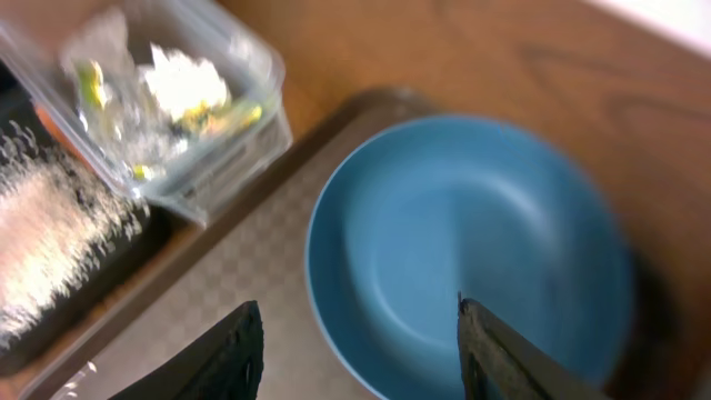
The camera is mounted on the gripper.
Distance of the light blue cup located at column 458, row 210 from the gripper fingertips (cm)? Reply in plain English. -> The Euclidean distance from the gripper fingertips to the light blue cup located at column 458, row 210 is 21.1 centimeters.
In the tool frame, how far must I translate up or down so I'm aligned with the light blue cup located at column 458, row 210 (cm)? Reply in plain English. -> The gripper's vertical error to the light blue cup located at column 458, row 210, expressed in its own frame, is 5.7 centimeters down.
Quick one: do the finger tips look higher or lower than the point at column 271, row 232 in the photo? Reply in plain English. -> In the photo, the finger tips appear lower than the point at column 271, row 232.
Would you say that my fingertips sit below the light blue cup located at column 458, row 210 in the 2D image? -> Yes.
